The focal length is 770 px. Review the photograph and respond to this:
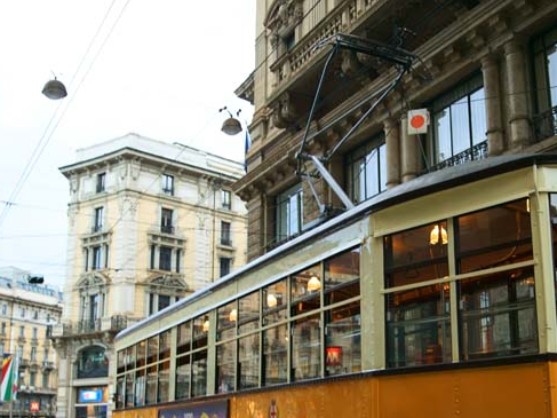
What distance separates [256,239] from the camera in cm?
2299

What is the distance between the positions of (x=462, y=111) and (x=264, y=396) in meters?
8.97

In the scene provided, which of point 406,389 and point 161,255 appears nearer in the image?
point 406,389

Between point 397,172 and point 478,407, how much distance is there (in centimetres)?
1134

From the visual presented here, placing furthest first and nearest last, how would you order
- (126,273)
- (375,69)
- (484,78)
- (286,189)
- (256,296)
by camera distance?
(126,273), (286,189), (375,69), (484,78), (256,296)

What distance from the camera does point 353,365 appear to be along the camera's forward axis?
6536 millimetres

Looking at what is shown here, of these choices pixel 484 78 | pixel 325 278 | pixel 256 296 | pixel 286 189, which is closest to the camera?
pixel 325 278

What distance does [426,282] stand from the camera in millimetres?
6034

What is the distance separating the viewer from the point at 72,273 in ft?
170

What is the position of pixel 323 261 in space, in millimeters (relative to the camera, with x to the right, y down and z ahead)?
(422, 497, 7212)

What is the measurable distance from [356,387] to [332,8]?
15.2 m

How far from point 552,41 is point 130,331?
910 centimetres

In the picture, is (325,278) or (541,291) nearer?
(541,291)

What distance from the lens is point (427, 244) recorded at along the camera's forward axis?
6.13 m

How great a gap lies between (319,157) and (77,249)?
35355mm

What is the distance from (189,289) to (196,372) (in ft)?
136

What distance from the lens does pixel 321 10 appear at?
20828 mm

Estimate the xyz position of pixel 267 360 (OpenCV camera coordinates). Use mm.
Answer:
(-118, 1597, 8088)

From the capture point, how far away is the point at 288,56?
2106cm

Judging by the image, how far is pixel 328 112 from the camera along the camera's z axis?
1988 cm

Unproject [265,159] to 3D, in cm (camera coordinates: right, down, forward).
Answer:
(-35, -143, 2268)

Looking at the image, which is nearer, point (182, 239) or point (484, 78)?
point (484, 78)

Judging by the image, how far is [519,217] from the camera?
18.4 ft
